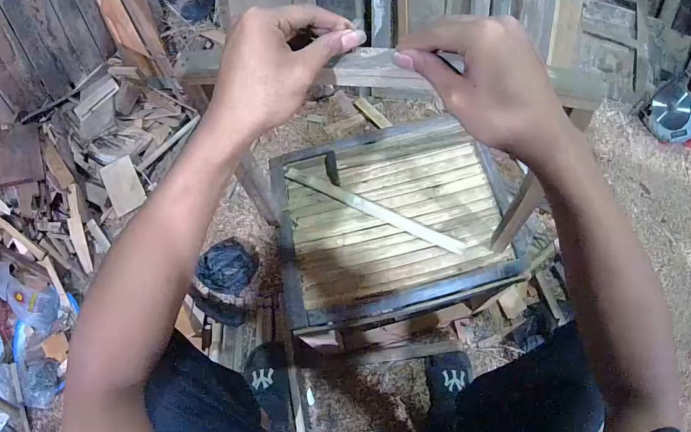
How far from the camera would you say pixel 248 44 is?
234mm

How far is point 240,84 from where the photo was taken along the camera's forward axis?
0.240 meters

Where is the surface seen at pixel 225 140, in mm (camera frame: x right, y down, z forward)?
(-82, -52, 250)

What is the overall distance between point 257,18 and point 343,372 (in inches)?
31.04

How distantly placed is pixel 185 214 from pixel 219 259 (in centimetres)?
79.7

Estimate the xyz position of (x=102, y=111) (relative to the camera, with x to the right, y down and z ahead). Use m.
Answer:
(-0.897, -0.368, 1.155)

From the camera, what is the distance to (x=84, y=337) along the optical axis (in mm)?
234

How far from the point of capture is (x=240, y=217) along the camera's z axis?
43.18 inches

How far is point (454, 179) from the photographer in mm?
653

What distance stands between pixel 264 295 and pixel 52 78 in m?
1.421

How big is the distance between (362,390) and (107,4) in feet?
5.523

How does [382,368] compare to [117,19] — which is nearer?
[382,368]

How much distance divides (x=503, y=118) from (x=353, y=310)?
0.418m

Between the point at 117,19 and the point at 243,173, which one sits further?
the point at 117,19

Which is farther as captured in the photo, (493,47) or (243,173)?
(243,173)

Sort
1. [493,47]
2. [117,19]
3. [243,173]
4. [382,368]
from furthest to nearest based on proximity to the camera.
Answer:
[117,19], [382,368], [243,173], [493,47]

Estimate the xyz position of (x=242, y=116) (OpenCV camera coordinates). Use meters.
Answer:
(-0.070, -0.067, 0.246)

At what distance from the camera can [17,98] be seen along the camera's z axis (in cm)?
110.5

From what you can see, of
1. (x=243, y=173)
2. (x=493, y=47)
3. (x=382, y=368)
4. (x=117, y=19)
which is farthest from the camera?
(x=117, y=19)

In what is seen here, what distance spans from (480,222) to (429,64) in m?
0.411

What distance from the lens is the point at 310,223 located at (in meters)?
0.651

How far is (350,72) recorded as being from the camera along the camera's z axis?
0.296 m

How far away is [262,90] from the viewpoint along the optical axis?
24.4 cm
